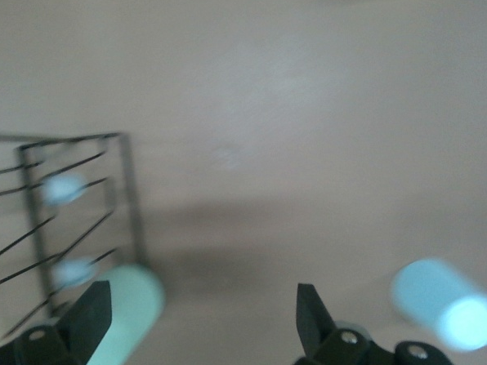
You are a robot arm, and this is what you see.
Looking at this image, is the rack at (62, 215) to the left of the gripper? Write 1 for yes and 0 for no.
1
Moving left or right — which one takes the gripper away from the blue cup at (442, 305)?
left
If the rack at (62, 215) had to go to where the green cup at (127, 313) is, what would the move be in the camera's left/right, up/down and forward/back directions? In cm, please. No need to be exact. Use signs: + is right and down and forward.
(11, 9, -7)
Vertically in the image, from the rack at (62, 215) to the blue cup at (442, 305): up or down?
down
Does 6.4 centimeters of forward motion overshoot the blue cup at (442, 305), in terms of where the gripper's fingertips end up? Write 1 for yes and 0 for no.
0
